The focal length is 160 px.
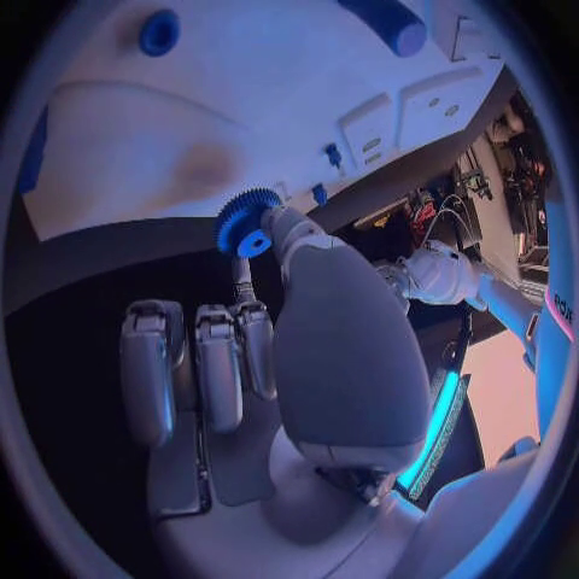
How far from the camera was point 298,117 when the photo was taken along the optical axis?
10.2cm

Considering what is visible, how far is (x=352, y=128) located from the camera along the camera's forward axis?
12.1 centimetres

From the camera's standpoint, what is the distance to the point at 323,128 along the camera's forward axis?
0.122 metres

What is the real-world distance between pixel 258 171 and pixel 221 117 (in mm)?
77

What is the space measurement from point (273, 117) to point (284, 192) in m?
0.121

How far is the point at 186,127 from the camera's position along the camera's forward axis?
7.1cm

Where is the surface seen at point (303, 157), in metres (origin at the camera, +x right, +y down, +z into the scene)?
(0.020, -0.115, 0.157)

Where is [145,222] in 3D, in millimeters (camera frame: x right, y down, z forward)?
(-152, -58, 135)

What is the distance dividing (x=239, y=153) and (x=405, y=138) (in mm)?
217

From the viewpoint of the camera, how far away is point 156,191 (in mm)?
104

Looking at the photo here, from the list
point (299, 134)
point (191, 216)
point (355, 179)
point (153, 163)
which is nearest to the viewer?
point (153, 163)

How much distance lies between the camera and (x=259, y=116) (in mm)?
89

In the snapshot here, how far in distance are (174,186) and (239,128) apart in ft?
0.228

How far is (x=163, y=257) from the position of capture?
230 mm

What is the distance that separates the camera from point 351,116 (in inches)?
4.36

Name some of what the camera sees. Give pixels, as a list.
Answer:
- blue toothed gear [246,221]

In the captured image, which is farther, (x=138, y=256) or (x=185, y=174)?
(x=138, y=256)

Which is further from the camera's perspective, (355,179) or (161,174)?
(355,179)
